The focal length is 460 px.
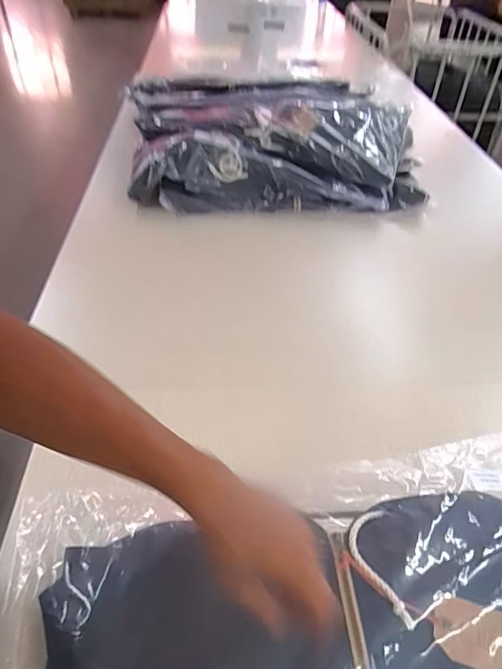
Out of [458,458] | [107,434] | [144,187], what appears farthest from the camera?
[144,187]

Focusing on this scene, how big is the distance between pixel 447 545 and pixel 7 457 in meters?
1.304

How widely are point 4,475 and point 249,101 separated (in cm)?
126.4

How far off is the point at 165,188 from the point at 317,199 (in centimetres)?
36.1

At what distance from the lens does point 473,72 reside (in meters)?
2.417

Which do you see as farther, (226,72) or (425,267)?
(226,72)

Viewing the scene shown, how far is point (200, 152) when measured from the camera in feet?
3.754

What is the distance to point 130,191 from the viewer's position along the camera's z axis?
3.767 feet

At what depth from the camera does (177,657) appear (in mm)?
399

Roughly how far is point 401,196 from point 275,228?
12.57 inches

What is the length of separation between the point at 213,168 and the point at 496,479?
2.989 feet

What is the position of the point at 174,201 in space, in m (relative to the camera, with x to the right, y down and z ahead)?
(-0.176, -0.306, 1.112)

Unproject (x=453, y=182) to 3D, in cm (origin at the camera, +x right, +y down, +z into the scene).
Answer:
(54.2, -40.3, 127.6)

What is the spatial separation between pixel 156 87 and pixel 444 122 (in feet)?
3.623

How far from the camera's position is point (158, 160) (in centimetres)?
108.8

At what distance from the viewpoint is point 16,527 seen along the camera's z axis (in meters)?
0.521

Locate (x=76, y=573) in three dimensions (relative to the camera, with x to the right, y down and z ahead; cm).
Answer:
(-18.4, 25.1, 47.1)

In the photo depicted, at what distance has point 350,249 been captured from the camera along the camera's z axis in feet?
3.921

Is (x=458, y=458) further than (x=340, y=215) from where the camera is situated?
No

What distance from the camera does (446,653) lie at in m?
0.412

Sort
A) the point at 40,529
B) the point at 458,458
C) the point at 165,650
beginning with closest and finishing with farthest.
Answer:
the point at 165,650 < the point at 40,529 < the point at 458,458

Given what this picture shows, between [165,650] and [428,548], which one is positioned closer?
[165,650]

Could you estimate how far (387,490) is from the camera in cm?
54.6
